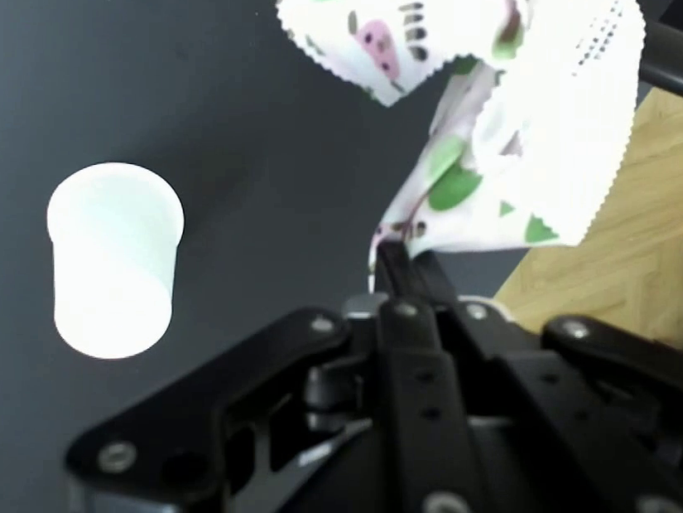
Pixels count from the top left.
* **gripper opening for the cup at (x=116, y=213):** 7 centimetres
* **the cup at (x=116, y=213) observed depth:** 38 centimetres
